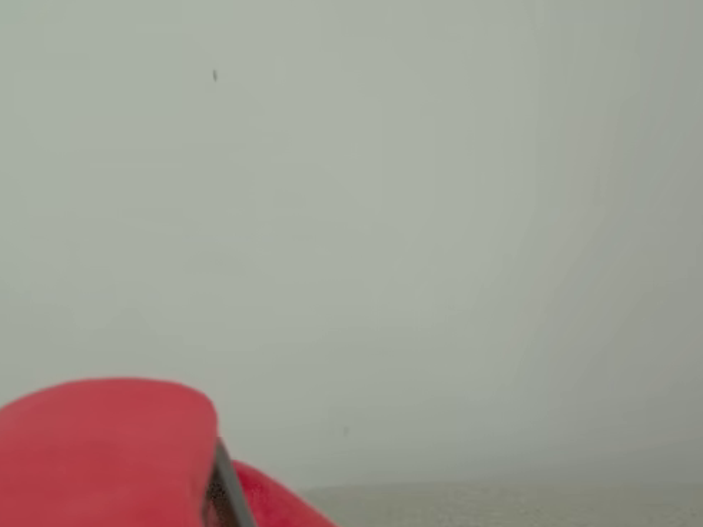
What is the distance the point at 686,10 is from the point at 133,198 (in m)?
0.467

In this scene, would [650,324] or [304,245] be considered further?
[650,324]

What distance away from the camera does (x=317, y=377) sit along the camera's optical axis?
690mm

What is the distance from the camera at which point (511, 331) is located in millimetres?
715

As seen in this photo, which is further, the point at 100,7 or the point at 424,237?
the point at 424,237

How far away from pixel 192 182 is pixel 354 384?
248mm

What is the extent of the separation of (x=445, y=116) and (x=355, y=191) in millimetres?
92

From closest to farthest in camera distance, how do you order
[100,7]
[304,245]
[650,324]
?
1. [100,7]
2. [304,245]
3. [650,324]

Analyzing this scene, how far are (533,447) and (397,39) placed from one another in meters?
0.414

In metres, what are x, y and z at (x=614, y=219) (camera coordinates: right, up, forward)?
(0.225, 0.033, 0.703)

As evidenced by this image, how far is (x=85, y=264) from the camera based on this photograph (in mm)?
618

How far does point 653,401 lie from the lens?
0.762 meters

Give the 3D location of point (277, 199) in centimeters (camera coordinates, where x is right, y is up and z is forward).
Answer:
(-6.6, 5.6, 64.0)

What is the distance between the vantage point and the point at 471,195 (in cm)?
67.2

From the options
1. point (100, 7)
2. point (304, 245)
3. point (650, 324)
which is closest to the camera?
point (100, 7)

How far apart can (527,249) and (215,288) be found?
281 millimetres

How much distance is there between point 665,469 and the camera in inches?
30.93

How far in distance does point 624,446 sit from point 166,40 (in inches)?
23.20

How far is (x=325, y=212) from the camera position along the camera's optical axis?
25.62 inches

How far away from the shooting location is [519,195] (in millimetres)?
681

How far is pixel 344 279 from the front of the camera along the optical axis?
67.0 cm

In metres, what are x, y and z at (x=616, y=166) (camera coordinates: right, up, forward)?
(0.218, 0.077, 0.690)
